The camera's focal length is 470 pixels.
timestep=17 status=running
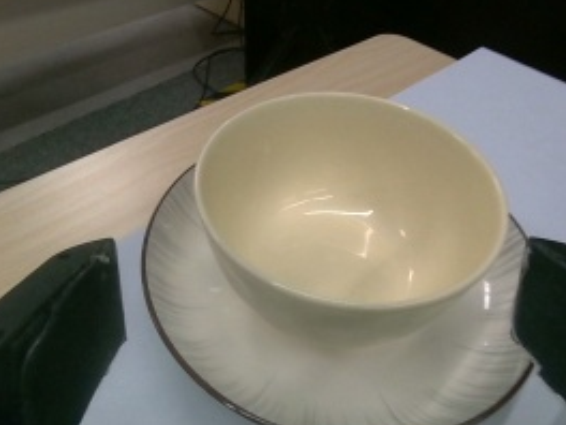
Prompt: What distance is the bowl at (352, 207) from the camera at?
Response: approximately 252 mm

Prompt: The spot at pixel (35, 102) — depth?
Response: approximately 1517 mm

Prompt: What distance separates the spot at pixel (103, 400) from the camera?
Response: approximately 185 mm

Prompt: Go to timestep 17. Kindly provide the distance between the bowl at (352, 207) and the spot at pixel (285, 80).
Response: approximately 207 mm

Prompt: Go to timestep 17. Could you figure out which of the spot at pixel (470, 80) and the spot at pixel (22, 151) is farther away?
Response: the spot at pixel (22, 151)

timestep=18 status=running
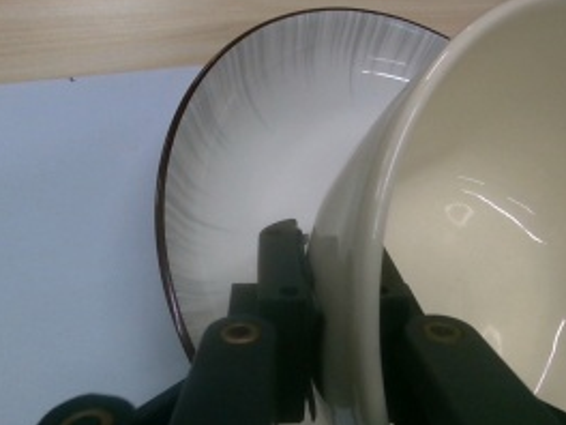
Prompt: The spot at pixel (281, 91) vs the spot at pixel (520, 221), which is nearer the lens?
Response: the spot at pixel (520, 221)

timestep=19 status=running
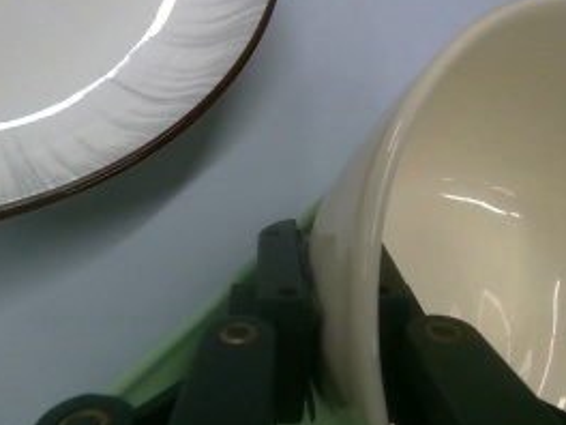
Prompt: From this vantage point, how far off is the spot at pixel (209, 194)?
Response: approximately 127 mm

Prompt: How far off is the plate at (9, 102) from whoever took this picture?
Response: approximately 107 mm

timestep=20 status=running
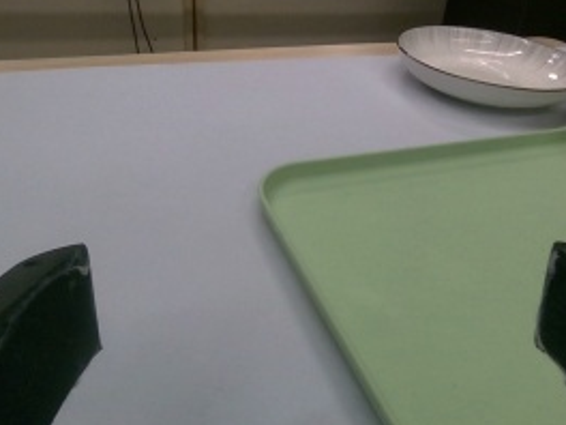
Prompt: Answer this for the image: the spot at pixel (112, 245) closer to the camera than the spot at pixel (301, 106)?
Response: yes

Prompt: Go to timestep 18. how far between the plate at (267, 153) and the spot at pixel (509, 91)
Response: approximately 83 mm

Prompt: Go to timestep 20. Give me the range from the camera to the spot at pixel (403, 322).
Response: approximately 213 mm

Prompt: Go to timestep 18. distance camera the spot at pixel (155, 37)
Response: approximately 205 mm

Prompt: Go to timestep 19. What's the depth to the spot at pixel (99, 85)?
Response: approximately 115 mm

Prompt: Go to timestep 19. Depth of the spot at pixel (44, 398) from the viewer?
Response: approximately 99 mm

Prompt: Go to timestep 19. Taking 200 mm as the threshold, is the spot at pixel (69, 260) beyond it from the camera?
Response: no

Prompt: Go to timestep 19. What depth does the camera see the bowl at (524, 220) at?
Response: approximately 131 mm

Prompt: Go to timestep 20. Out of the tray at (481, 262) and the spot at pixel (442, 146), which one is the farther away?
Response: the spot at pixel (442, 146)

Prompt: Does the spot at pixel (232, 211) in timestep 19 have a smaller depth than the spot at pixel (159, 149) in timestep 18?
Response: yes

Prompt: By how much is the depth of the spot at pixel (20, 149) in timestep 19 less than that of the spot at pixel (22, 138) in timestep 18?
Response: 42 mm

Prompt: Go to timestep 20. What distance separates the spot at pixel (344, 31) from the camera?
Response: approximately 1701 mm

